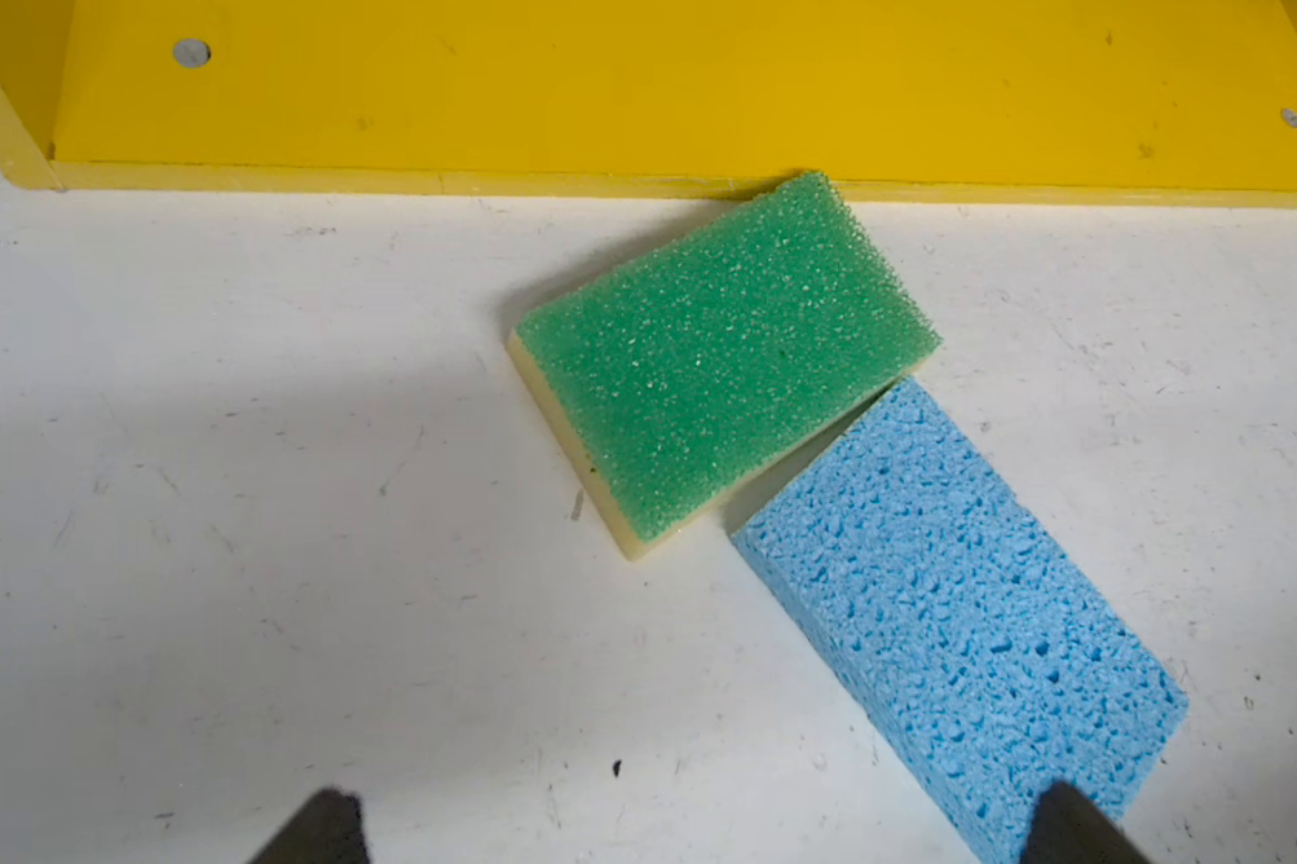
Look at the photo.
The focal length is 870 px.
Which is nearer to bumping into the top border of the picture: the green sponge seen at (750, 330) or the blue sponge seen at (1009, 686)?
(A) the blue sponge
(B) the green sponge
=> B
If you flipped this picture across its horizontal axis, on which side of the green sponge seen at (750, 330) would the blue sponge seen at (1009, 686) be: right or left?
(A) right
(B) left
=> A
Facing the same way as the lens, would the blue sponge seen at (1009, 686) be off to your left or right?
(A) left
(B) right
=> B
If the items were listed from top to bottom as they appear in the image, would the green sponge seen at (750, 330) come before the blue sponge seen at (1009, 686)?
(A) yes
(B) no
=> A
